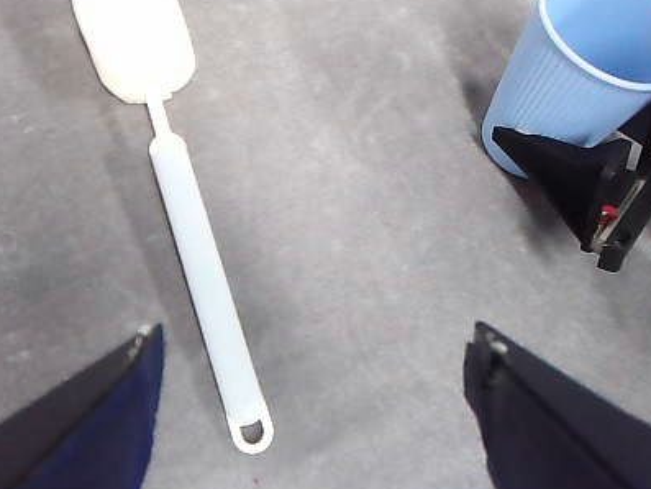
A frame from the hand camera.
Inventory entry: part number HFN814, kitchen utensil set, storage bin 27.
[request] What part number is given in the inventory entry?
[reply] The part number is HFN814.
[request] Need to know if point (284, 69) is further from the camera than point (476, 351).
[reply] Yes
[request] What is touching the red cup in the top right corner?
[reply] The cup is actually blue, and a black gripper-like jaw is touching it.
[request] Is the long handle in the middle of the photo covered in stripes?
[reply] No, the handle is plain.
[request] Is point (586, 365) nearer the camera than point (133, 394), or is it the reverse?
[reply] Point (133, 394)
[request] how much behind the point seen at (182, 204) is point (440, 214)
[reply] 2.3 inches
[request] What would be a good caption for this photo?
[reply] A white spatula and a ribbed cup on a grey surface, seen from a robot gripper.
